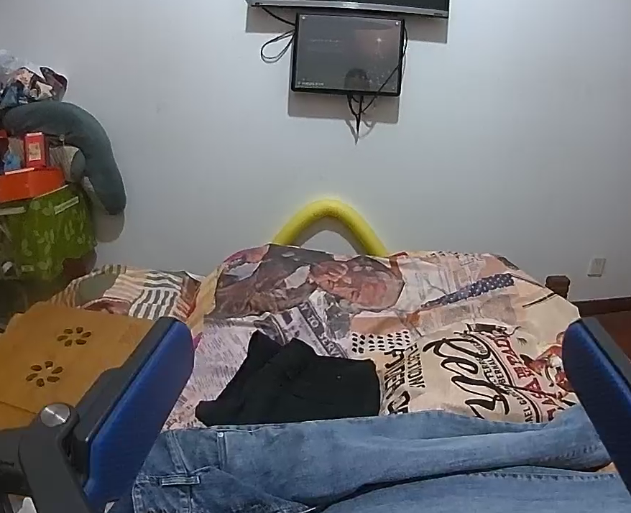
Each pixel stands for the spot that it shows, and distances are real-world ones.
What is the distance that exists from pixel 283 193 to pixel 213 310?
2.950ft

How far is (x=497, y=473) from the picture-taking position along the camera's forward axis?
0.433m

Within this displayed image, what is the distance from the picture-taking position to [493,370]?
2.097ft

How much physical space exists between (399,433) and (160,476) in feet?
1.000

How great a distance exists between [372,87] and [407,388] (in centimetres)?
117.6

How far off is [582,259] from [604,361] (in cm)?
207.4

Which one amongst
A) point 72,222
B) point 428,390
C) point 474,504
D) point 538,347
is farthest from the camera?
point 72,222

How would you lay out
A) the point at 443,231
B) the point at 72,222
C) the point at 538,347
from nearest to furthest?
the point at 538,347, the point at 72,222, the point at 443,231

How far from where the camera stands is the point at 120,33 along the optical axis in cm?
151.1

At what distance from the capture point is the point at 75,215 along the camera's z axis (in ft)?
5.178

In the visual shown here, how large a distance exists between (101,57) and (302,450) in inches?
67.47

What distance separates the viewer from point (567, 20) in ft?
4.643

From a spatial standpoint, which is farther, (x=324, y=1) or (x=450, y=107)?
(x=450, y=107)

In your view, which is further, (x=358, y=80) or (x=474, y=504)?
(x=358, y=80)

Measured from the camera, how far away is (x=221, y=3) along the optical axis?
57.84 inches

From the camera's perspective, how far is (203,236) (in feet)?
5.874

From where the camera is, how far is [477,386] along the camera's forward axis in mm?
600

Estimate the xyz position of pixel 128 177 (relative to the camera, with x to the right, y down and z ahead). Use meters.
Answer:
(-0.791, -0.306, 1.712)

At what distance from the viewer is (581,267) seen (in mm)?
1817

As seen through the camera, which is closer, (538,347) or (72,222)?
(538,347)

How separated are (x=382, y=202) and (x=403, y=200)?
0.084m

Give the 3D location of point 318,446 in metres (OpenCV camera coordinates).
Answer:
(-0.002, 0.226, 0.490)

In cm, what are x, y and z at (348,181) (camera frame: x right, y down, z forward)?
(12.6, -29.1, 169.6)
